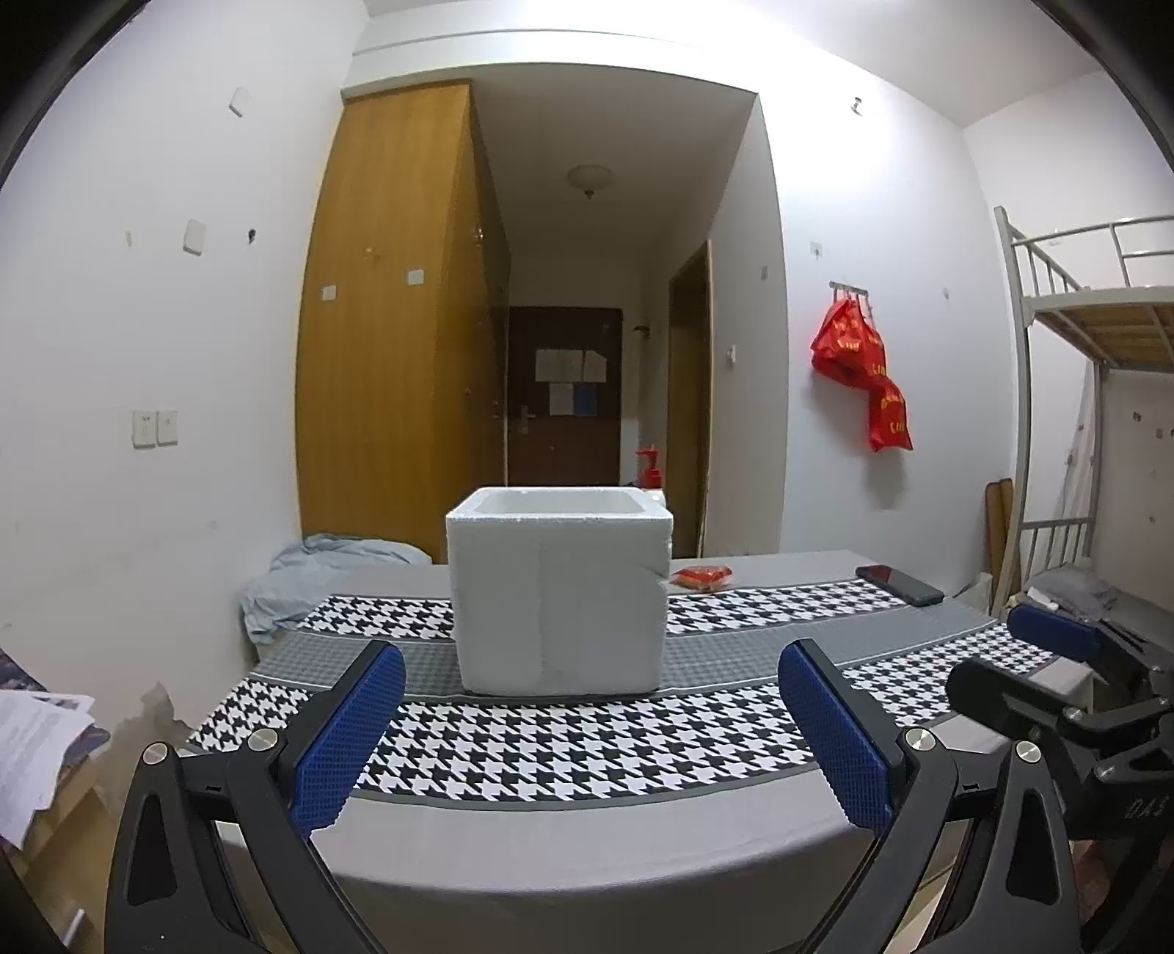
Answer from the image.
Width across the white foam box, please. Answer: 171 mm.
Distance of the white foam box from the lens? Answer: 354 mm.
